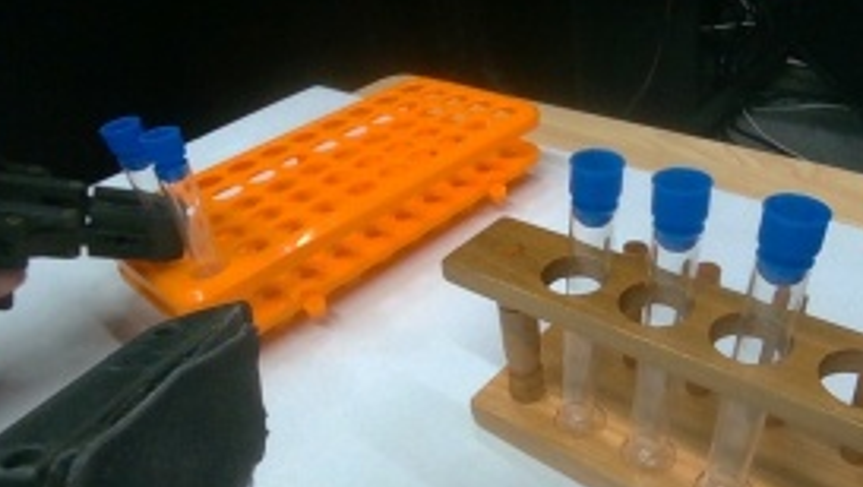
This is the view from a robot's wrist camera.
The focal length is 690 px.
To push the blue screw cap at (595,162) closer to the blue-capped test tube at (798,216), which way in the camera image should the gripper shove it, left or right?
Right.

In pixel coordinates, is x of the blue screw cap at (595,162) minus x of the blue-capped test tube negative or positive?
Negative.

